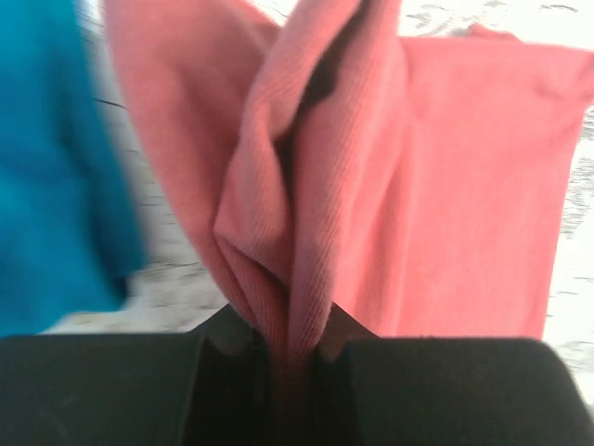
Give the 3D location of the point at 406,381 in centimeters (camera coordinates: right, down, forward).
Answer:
(1.0, 1.3, 3.1)

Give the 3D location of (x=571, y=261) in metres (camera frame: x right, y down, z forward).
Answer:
(0.200, 0.025, 0.256)

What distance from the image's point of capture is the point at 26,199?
0.148 metres

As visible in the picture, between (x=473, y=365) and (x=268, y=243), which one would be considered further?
(x=268, y=243)

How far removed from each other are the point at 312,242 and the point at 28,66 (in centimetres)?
13.8

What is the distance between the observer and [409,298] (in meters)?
0.217

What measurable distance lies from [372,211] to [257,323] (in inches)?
4.80

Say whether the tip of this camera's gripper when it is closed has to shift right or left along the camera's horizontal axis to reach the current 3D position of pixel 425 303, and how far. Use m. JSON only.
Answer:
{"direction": "right", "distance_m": 0.084}

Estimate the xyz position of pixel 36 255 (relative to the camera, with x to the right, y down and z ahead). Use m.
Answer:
(-0.108, 0.013, 0.154)

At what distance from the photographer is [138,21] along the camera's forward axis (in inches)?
5.15

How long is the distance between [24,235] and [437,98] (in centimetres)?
21.1

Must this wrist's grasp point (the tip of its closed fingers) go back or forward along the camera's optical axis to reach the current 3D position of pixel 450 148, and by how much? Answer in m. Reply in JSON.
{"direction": "forward", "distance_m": 0.056}

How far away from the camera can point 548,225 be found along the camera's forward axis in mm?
235

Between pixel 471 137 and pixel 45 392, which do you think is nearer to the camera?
pixel 45 392

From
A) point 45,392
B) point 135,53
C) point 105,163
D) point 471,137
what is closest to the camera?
point 45,392

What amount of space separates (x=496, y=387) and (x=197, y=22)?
154 mm

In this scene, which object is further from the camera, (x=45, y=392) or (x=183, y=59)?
(x=183, y=59)

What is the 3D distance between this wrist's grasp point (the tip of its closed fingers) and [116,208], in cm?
8.1

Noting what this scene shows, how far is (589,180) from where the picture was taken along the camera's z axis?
24.2 cm

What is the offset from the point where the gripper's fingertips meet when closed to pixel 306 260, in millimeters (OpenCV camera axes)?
(5, -11, -72)

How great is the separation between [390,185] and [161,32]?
12.7cm

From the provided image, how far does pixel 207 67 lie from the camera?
5.49 inches

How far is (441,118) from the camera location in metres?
0.200

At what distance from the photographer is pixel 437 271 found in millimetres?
219

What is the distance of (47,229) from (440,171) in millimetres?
199

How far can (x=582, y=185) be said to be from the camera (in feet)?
0.791

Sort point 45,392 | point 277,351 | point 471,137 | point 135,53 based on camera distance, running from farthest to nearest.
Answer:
point 471,137
point 135,53
point 277,351
point 45,392
